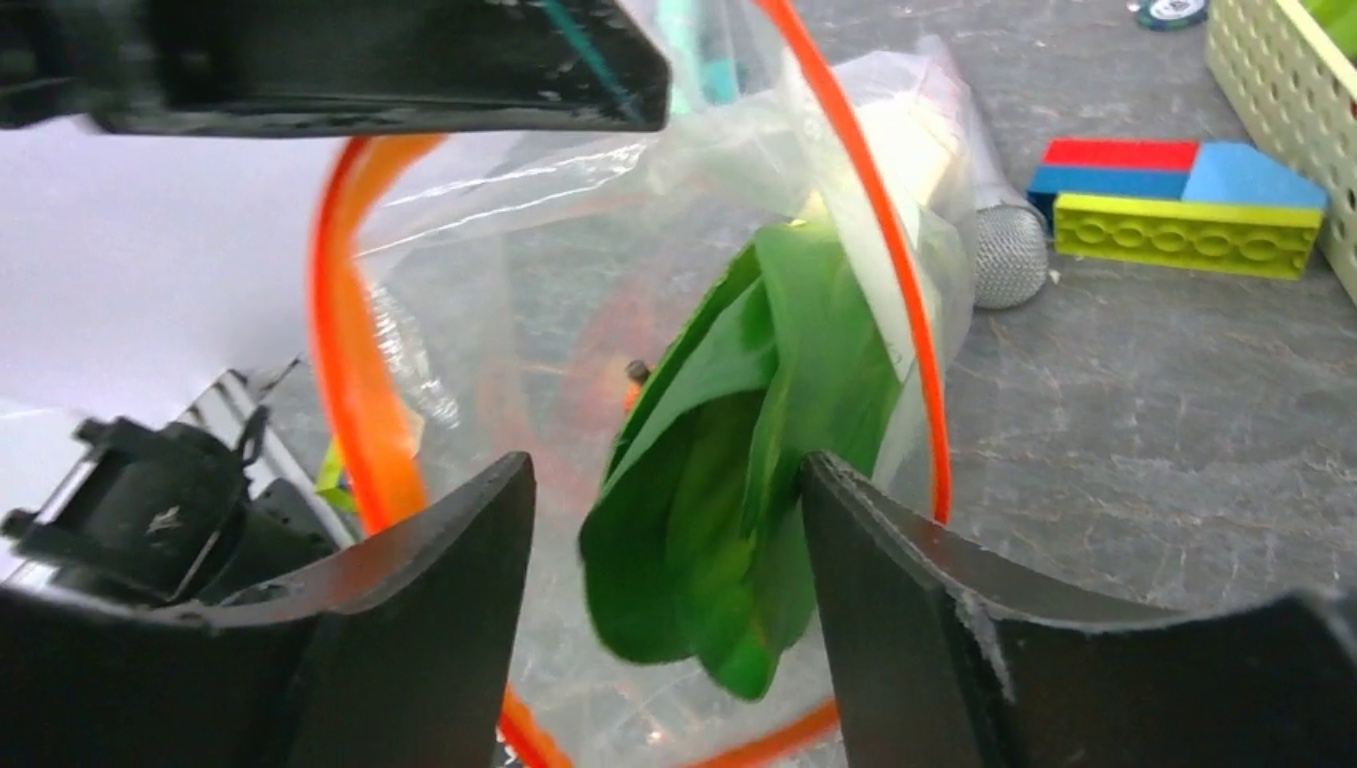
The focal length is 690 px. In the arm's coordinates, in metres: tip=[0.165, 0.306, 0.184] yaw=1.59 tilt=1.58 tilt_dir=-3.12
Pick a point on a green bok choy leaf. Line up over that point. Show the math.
Green bok choy leaf: at (768, 432)
Where the gripper would land: (667, 463)
Gap right in the picture ~ 0.025 m
Gap up in the picture ~ -0.003 m
Picture right, in the arm's axes = (cos(yaw), sin(yaw)) = (cos(1.59), sin(1.59)) = (-0.019, 1.000)
Picture up, in the arm's axes = (-sin(yaw), cos(yaw)) = (-1.000, -0.019)
Move = gap right * picture right + gap up * picture up = 0.025 * (-0.019, 1.000) + (-0.003) * (-1.000, -0.019) = (0.003, 0.025) m
New position = tip + move = (0.165, 0.306) + (0.003, 0.025) = (0.168, 0.331) m
Distance to move = sqrt(0.003**2 + 0.025**2) = 0.025 m
Lined up before the move (within 0.02 m)? 0.025 >= 0.02, so no
